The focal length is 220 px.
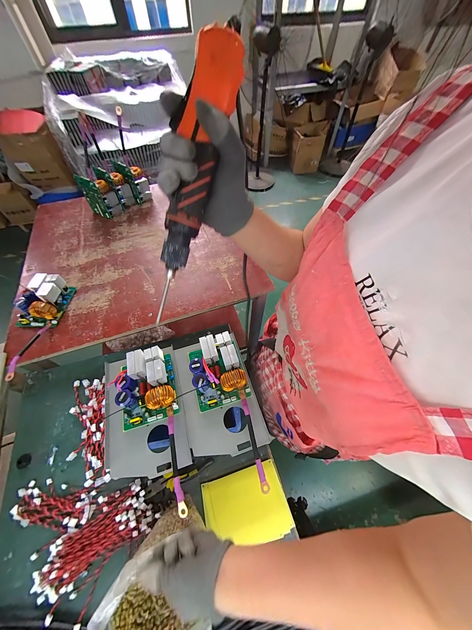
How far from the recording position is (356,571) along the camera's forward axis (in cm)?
23.3

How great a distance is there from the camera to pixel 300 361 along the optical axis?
27.5cm

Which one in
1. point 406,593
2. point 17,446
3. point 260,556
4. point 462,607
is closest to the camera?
point 462,607

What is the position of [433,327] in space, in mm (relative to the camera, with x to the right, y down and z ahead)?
(139, 9, 155)

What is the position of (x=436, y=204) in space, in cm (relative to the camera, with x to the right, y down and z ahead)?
(14.6, -8.0, 16.0)

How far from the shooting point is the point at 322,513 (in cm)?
101.7

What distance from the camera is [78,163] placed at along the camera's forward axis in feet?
5.497

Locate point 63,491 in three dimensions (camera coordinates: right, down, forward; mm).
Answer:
(-386, 395, 494)

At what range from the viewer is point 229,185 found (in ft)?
0.855

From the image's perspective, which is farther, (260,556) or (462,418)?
(260,556)

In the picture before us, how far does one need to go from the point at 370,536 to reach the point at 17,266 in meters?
2.548

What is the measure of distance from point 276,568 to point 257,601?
0.110 ft

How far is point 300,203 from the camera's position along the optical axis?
240.1 centimetres

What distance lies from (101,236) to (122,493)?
847 millimetres

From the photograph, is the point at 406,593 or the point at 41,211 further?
the point at 41,211

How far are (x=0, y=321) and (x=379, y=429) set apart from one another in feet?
7.418

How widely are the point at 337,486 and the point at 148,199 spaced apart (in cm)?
163.4

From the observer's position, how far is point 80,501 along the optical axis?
480 millimetres

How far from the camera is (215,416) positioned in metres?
0.499

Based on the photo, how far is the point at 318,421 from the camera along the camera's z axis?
0.862 ft

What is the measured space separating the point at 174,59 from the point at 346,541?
3.057 m

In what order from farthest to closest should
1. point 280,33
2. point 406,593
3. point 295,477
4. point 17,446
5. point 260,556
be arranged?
point 280,33 > point 295,477 > point 17,446 > point 260,556 > point 406,593

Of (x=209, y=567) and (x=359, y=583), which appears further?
(x=209, y=567)
